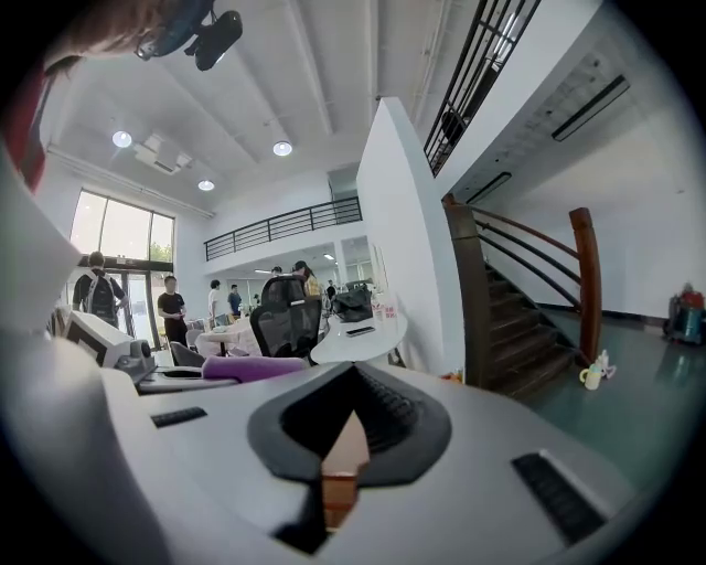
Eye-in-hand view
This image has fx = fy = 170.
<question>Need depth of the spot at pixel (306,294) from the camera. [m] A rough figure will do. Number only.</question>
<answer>1.0</answer>
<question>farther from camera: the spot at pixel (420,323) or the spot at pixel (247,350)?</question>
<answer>spot at pixel (247,350)</answer>
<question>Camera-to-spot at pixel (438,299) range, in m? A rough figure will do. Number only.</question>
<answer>0.6</answer>
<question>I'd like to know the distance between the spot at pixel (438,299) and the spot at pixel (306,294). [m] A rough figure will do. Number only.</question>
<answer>0.7</answer>
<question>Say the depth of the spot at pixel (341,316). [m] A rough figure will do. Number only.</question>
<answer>1.2</answer>
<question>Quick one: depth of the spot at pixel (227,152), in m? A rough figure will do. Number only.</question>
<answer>3.7</answer>
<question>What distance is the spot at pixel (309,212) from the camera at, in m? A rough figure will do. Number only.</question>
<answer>4.9</answer>
